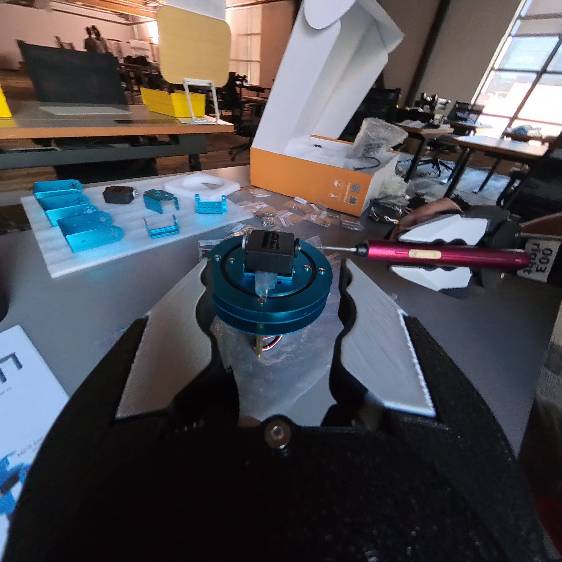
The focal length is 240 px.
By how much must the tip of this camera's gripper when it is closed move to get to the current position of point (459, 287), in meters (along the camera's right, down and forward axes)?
(0.181, 0.021, 0.086)

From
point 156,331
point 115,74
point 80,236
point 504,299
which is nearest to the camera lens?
point 156,331

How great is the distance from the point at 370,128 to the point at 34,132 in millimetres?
1114

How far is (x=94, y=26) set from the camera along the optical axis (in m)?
4.648

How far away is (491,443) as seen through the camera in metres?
0.054

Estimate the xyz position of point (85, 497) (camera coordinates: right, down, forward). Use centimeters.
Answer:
(-3.8, 4.2, 4.5)

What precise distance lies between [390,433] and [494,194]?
15.610 feet

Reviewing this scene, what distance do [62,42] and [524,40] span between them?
830.4 cm

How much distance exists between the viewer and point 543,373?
1.133 m

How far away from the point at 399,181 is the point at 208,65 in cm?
108.4

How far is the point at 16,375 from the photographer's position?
0.197 m

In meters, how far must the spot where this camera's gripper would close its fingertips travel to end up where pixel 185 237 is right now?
0.282

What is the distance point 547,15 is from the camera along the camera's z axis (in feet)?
12.259

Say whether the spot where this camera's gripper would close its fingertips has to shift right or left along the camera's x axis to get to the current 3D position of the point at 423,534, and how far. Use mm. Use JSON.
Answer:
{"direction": "right", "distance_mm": 23}

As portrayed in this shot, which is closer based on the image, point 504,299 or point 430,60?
point 504,299

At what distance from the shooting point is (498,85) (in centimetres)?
438.7

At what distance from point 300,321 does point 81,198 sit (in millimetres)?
456

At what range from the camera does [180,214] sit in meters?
0.433

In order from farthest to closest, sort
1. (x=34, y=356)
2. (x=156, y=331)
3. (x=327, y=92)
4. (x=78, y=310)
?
(x=327, y=92), (x=78, y=310), (x=34, y=356), (x=156, y=331)

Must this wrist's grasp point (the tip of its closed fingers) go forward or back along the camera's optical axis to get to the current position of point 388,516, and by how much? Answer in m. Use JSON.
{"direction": "back", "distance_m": 0.112}

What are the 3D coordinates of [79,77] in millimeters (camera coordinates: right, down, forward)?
(-1186, -1200, 1390)

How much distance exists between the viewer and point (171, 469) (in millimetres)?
46

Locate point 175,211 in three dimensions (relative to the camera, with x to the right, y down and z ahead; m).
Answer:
(-0.196, -0.128, 0.437)

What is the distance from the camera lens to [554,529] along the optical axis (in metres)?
0.283

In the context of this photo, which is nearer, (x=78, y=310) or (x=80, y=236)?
(x=78, y=310)

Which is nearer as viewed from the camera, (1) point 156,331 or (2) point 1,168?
(1) point 156,331

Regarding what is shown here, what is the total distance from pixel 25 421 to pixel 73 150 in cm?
117.3
